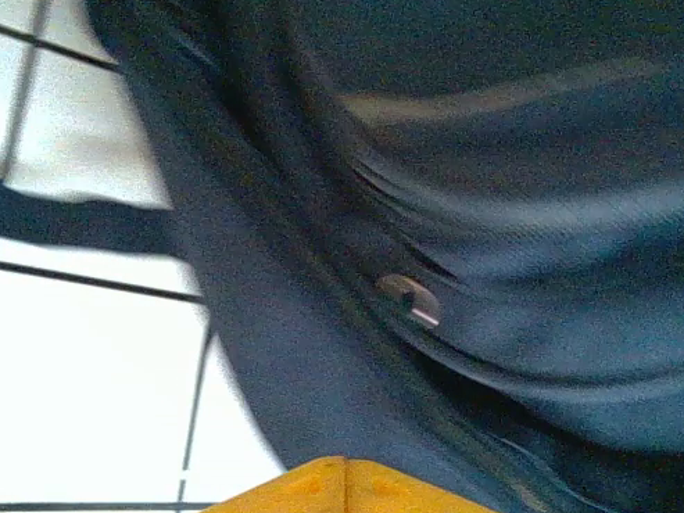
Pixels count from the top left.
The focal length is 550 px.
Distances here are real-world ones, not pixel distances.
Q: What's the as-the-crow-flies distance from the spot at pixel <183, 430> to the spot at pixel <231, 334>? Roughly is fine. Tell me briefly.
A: Best guess: 0.10 m.
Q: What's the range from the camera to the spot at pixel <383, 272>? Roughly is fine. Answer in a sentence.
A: That's 0.17 m.
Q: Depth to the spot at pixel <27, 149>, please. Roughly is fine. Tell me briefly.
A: About 0.24 m from the camera.
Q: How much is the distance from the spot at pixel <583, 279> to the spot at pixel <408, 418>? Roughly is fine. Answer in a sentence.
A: They're about 0.06 m apart.
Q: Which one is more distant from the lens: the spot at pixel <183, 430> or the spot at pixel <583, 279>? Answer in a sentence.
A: The farther one is the spot at pixel <183, 430>.
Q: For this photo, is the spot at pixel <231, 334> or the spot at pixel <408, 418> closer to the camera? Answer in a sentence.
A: The spot at pixel <408, 418> is nearer the lens.
